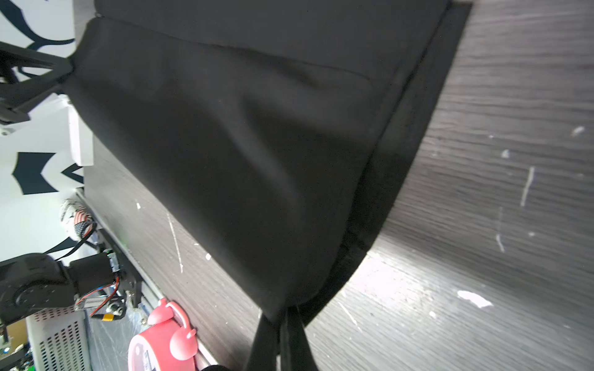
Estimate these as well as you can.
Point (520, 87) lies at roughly 9 centimetres from the camera.
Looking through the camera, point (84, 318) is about 68 centimetres away.
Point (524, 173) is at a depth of 9 centimetres.
